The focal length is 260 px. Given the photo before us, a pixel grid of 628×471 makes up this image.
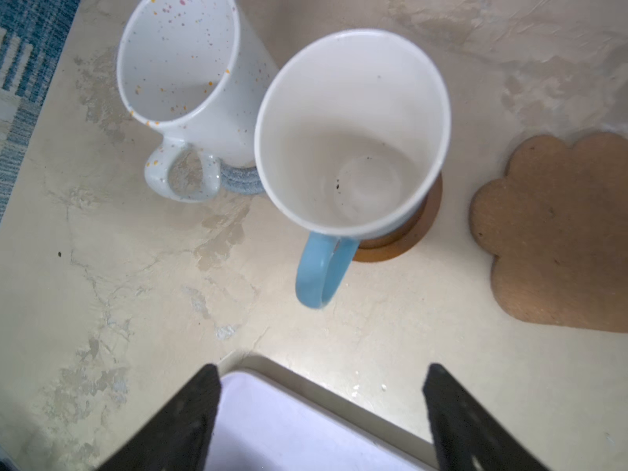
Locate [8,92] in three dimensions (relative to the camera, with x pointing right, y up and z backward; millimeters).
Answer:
(-420, 184, -376)

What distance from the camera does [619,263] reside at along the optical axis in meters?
0.160

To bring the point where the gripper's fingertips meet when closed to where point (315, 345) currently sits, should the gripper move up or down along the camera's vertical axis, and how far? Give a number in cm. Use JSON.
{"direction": "down", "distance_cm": 3.6}

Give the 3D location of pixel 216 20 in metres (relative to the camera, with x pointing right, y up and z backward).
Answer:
(-0.066, 0.137, -0.181)

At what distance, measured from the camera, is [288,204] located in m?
0.118

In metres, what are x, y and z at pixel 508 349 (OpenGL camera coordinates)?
(0.135, -0.074, -0.180)

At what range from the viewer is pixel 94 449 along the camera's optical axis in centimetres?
28.1

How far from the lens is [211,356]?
0.817 ft

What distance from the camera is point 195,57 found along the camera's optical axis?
0.207 meters

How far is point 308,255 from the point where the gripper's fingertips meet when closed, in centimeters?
4.9

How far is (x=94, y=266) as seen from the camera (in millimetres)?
302

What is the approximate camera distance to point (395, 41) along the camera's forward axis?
10.7 centimetres

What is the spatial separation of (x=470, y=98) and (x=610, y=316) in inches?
6.48

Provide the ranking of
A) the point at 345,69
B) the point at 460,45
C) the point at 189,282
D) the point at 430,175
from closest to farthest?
the point at 430,175
the point at 345,69
the point at 460,45
the point at 189,282

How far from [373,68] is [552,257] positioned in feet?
0.539

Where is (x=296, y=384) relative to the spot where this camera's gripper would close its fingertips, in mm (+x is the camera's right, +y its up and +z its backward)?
(-16, -67, -128)

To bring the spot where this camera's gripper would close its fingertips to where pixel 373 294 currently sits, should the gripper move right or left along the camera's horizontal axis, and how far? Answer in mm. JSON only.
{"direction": "right", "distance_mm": 46}

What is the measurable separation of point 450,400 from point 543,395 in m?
0.158

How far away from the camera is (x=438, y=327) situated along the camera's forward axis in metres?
0.194

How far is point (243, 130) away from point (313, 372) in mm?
182

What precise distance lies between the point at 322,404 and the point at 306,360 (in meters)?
0.033

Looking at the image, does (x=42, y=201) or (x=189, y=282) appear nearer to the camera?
(x=189, y=282)

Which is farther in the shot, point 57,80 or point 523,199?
point 57,80

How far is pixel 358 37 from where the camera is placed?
0.112 meters

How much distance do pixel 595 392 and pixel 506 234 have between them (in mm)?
106

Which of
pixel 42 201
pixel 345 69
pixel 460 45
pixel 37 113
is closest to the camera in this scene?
pixel 345 69

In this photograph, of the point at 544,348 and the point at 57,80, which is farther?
the point at 57,80
